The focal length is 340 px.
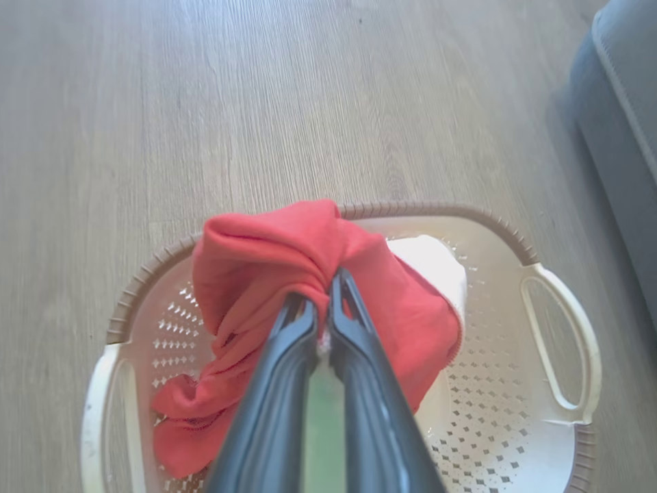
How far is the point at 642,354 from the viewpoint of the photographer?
1.426 ft

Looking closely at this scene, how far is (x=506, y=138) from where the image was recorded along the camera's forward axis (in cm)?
47.9

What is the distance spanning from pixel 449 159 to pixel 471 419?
0.313m

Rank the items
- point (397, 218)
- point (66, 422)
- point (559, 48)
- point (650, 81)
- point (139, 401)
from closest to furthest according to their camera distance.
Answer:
point (139, 401), point (397, 218), point (66, 422), point (650, 81), point (559, 48)

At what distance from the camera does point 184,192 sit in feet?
1.199

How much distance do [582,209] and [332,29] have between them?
449 millimetres

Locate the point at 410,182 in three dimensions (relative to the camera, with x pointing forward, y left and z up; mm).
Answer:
(425, -104, 83)

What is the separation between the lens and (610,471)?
385 millimetres

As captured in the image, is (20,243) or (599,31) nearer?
(20,243)

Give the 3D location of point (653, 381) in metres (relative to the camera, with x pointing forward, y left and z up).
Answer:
(0.429, -0.438, -0.182)

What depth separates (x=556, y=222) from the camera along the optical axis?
0.459 metres

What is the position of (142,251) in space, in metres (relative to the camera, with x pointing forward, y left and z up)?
(0.342, 0.190, -0.005)

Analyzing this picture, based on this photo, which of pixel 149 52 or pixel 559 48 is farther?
pixel 559 48

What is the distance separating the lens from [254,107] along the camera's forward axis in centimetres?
40.7

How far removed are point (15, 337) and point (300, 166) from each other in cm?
32.6

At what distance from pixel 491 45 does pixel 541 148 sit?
0.193 meters

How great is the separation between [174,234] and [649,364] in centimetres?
62.9

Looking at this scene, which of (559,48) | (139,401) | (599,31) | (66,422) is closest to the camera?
(139,401)

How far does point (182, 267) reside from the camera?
8.13 inches

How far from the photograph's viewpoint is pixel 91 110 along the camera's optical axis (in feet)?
1.200

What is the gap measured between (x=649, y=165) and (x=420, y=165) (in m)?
0.262

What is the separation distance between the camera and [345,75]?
44.8 centimetres

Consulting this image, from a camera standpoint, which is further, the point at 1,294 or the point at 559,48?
the point at 559,48
